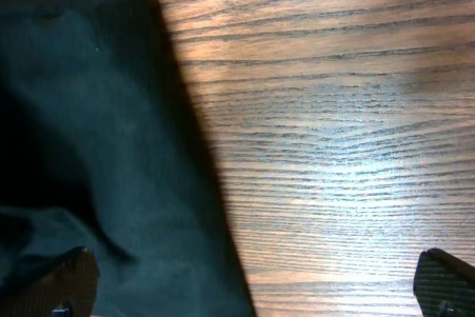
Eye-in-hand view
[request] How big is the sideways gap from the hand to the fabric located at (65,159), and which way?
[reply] left 94 mm
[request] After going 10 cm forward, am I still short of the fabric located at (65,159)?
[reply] no
